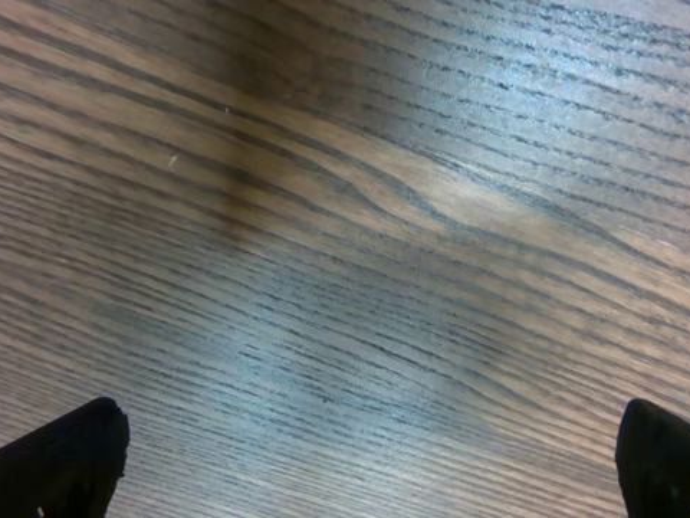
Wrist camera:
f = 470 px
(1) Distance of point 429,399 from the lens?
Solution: approx. 14.4 cm
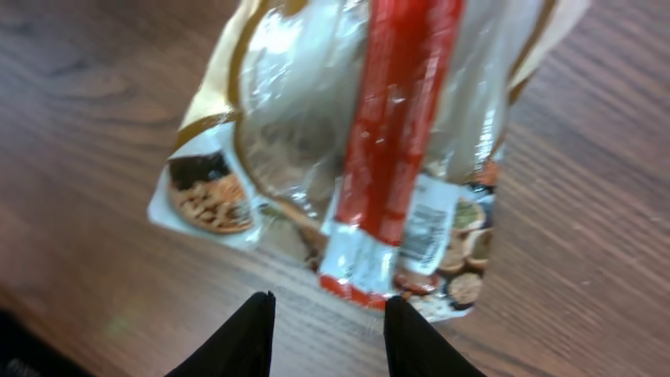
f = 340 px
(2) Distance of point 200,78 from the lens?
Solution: approx. 17.0 cm
